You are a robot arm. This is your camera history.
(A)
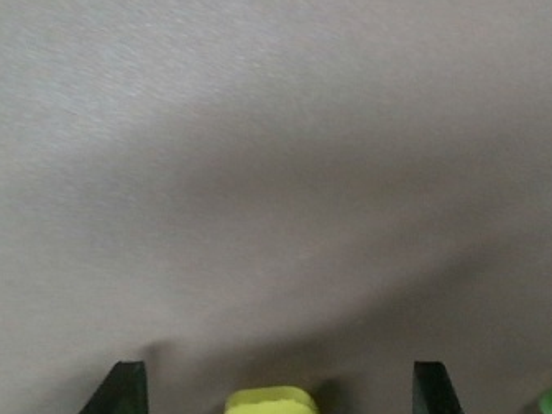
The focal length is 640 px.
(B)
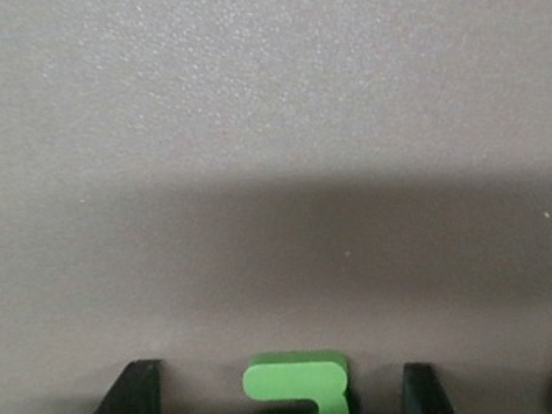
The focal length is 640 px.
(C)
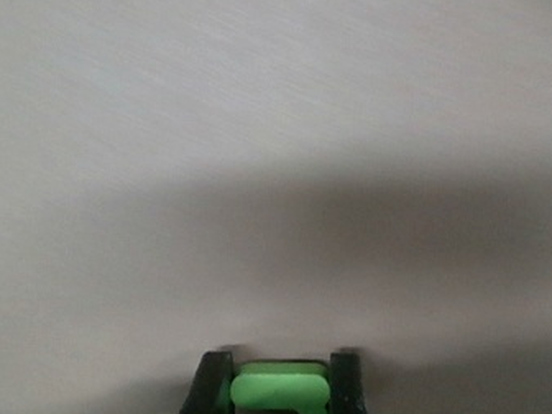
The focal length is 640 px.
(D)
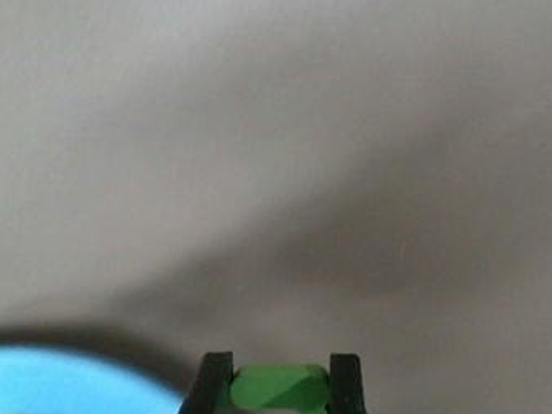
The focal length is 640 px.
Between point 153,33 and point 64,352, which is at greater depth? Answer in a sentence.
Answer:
When point 153,33 and point 64,352 are compared by camera distance, the farther is point 64,352.
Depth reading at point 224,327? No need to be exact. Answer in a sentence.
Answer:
Point 224,327 sits 26 cm from the camera.
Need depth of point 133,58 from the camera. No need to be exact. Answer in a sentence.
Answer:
Point 133,58 has a depth from the camera of 23 cm.
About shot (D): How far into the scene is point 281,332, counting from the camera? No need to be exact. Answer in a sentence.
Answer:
The distance between the lens and point 281,332 is 26 cm.
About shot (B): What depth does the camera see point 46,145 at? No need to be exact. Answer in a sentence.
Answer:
Point 46,145 sits 16 cm from the camera.
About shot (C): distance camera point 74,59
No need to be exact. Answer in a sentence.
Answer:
The camera sees point 74,59 at a depth of 17 cm.
